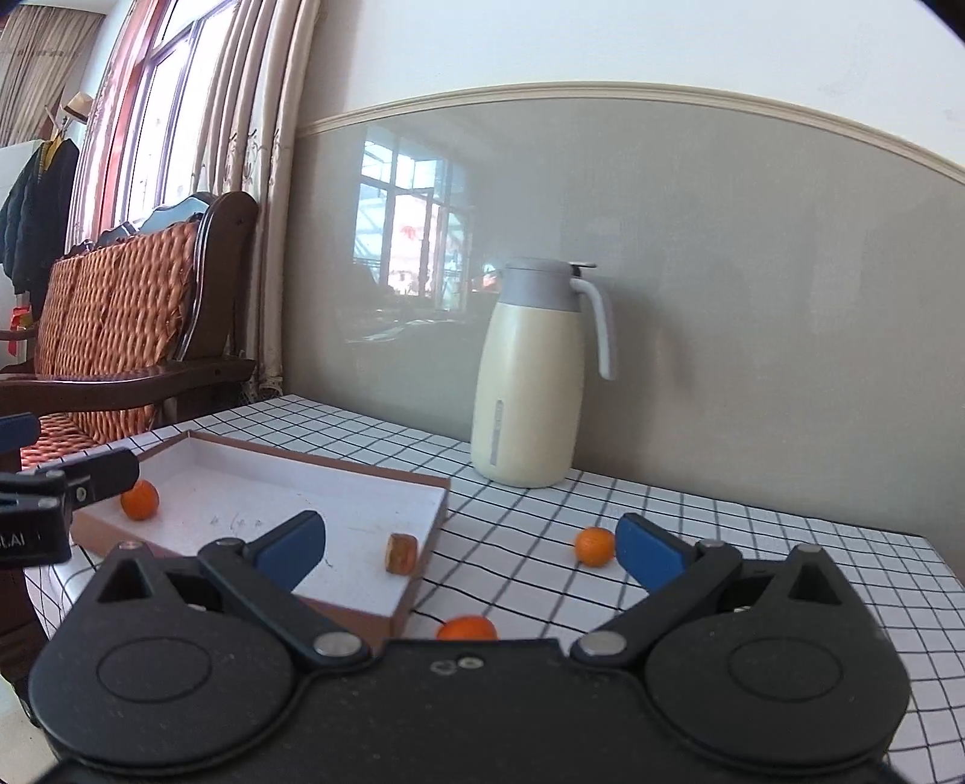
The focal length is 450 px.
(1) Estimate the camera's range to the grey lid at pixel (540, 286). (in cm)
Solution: 49.6 cm
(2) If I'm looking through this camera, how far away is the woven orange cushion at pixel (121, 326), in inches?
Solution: 32.0 in
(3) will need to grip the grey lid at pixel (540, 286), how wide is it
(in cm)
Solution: 8.0 cm
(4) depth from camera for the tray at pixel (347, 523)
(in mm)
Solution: 420 mm
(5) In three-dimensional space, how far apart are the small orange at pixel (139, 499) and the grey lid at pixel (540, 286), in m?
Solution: 0.485 m
